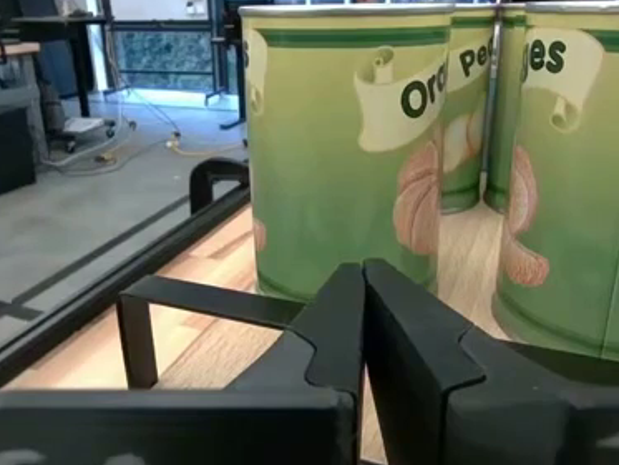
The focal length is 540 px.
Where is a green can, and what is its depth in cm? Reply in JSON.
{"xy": [346, 62], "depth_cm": 14.7}
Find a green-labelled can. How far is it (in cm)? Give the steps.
Pixel: (511, 10)
Edges: (495, 208), (513, 4)
Size in pixels = sqrt((513 - 495)**2 + (208 - 4)**2) = 205 px
Real size ~ 9.7 cm
Depth = focal length * real size / size in pixels = 540 * 9.7 / 205 = 25.6 cm
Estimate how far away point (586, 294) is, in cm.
14.5
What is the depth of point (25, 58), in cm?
351.3
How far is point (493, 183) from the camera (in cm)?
27.2
